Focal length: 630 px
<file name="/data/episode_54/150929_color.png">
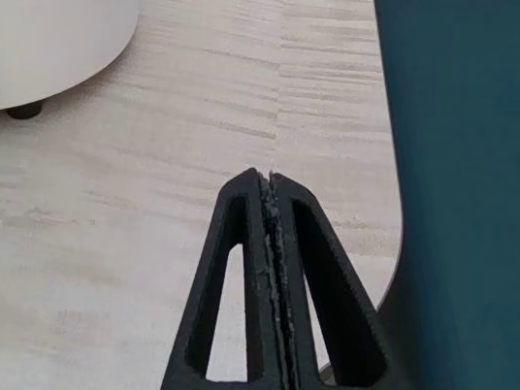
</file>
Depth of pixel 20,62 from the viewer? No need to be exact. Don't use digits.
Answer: thirty-one centimetres
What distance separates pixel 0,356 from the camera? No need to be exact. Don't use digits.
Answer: twenty-four centimetres
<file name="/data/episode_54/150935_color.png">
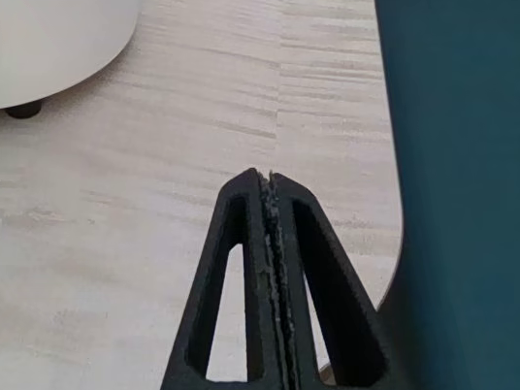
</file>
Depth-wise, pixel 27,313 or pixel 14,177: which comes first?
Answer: pixel 27,313
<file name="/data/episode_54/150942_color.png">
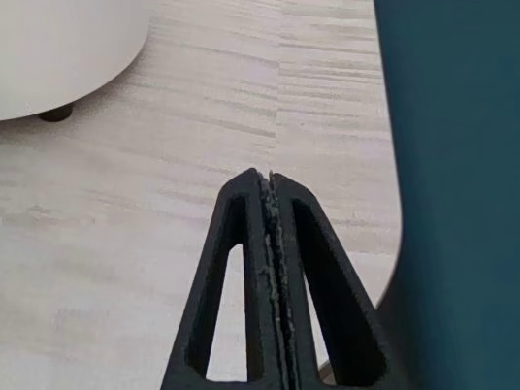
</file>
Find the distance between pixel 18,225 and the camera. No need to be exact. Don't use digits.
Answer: twenty-nine centimetres
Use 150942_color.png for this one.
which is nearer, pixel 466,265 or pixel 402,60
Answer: pixel 466,265
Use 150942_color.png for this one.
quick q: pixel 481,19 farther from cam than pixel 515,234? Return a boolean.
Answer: true
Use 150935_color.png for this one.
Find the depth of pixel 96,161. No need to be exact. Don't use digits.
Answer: thirty-two centimetres
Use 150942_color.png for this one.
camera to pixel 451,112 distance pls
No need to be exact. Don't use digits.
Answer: ninety-two centimetres
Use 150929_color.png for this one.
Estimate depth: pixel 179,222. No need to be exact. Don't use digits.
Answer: thirty centimetres
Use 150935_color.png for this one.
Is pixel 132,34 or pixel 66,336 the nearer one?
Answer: pixel 66,336
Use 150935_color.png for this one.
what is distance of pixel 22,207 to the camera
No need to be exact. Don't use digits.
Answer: twenty-nine centimetres
